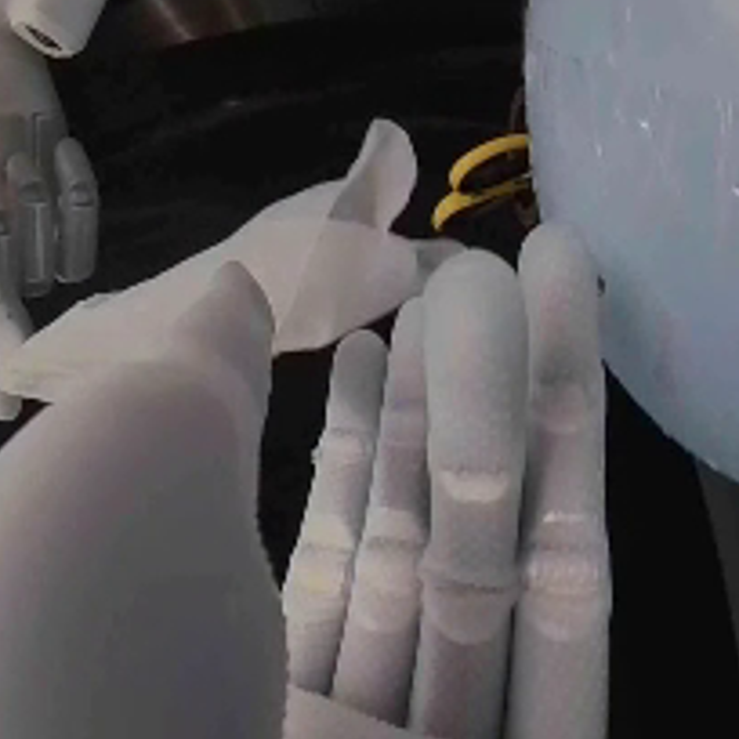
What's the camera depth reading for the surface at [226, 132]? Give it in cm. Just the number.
109.0
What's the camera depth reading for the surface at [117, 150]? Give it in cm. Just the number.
114.7
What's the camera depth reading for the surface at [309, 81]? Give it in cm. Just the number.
111.3
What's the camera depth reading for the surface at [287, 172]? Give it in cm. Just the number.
98.9
